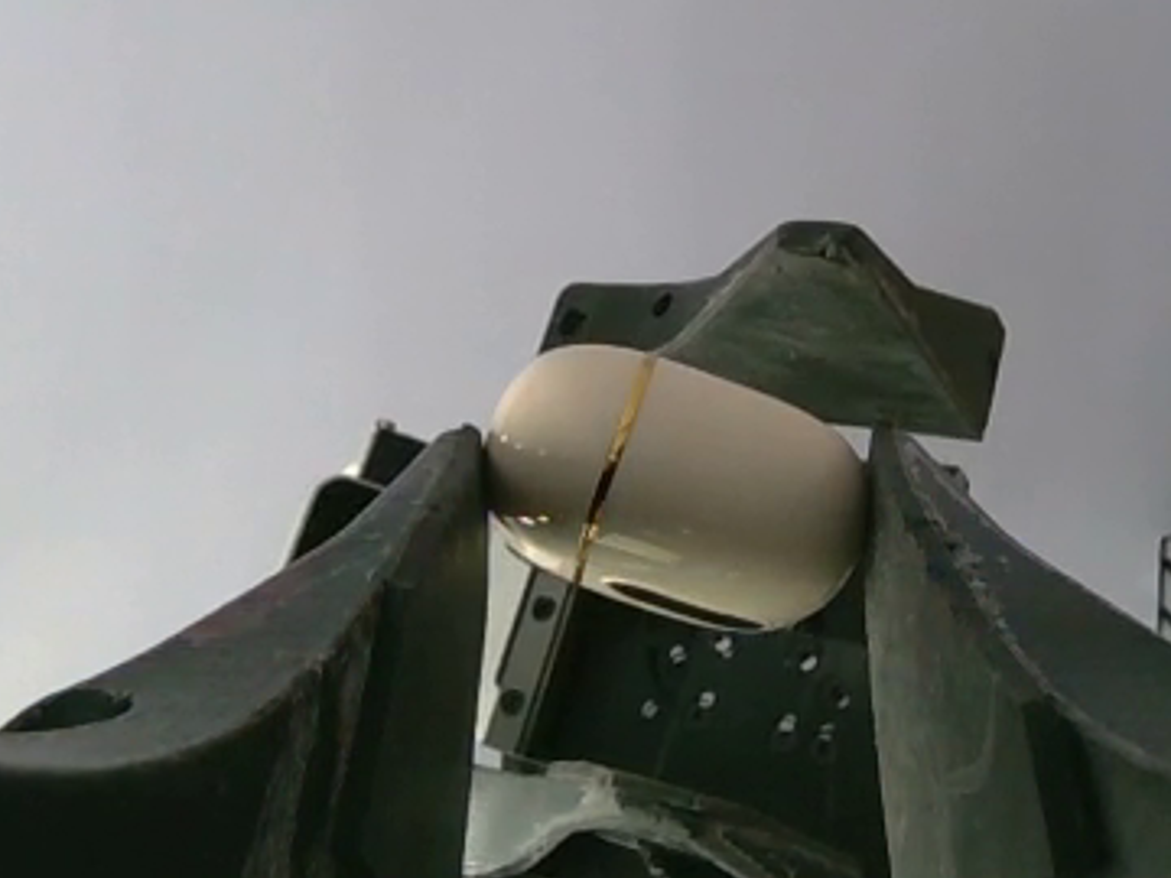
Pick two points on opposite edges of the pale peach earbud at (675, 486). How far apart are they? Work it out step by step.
Real size: about 2.9 cm
Edge pixels: (633, 604), (714, 377)
Apparent size = sqrt((714 - 633)^2 + (604 - 377)^2) = 241 px
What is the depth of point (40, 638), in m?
0.718
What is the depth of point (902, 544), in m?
0.118
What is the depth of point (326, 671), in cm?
7.9
